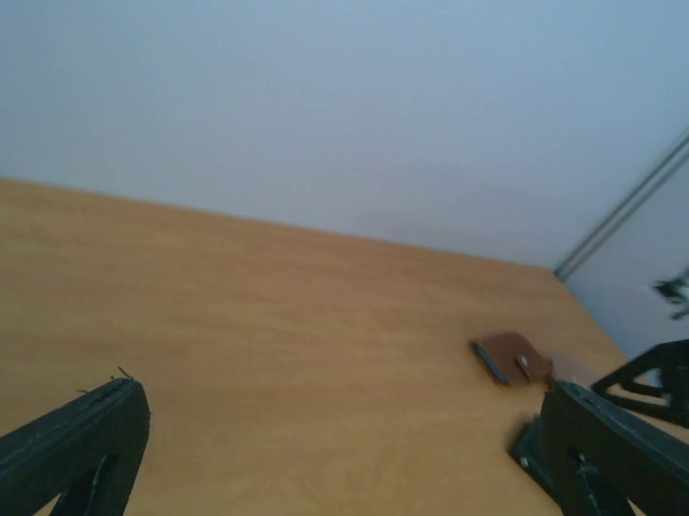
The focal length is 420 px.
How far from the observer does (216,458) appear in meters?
0.334

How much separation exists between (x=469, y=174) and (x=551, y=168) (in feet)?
0.530

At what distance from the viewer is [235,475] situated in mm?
330

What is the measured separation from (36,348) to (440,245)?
1.993 ft

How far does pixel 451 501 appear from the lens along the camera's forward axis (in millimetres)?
391

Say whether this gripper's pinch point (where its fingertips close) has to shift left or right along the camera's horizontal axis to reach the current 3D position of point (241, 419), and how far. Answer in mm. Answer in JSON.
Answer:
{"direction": "left", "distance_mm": 87}

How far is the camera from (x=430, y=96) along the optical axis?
54.9cm

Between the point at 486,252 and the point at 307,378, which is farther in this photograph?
the point at 486,252

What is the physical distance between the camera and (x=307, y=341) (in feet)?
1.529

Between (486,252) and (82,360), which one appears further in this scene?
(486,252)

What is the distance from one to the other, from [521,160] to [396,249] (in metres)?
0.247

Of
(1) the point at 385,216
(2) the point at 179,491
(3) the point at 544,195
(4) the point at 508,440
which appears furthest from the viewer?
(3) the point at 544,195

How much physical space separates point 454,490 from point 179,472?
0.254m

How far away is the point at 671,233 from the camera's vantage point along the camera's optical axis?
75.7 cm

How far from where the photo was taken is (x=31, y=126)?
437 millimetres

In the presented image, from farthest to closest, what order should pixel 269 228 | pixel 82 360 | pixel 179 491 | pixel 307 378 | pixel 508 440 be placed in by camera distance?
pixel 269 228 → pixel 508 440 → pixel 307 378 → pixel 82 360 → pixel 179 491

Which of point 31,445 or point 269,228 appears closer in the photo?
point 31,445

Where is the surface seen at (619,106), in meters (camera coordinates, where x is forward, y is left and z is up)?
(0.658, -0.439, 0.234)

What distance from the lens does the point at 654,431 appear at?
6.9 centimetres

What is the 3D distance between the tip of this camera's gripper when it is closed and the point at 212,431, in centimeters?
29.6

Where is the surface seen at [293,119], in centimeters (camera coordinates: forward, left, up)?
(51.6, 5.9, 16.6)

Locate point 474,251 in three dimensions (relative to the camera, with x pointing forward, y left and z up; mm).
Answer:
(799, -253, 7)

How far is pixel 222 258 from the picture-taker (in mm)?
510

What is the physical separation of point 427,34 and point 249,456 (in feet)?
1.587

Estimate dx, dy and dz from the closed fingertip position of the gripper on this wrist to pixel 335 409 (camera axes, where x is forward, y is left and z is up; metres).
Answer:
(0.320, 0.006, -0.118)

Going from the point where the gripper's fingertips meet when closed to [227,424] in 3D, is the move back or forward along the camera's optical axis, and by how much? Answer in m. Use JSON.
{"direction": "forward", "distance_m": 0.263}

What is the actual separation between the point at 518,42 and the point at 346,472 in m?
0.539
